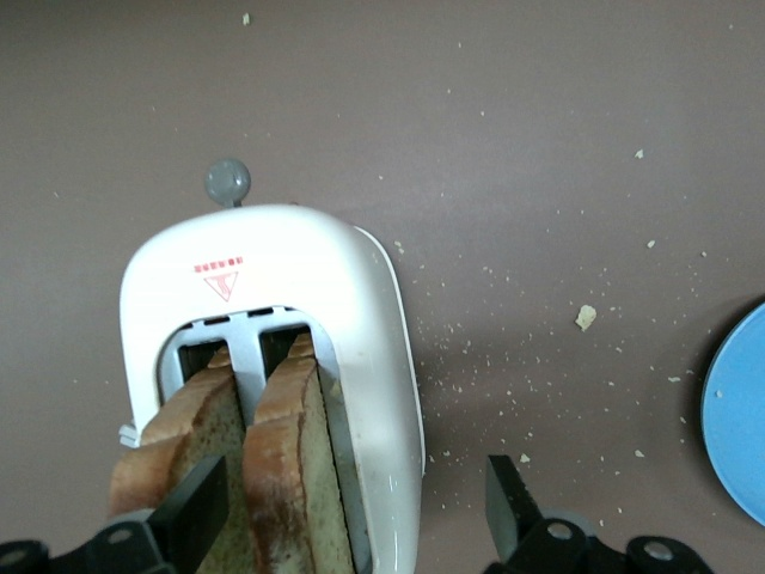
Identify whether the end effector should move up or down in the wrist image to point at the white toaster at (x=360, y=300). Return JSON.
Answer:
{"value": "up"}
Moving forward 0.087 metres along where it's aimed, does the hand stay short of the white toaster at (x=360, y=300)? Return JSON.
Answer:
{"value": false}
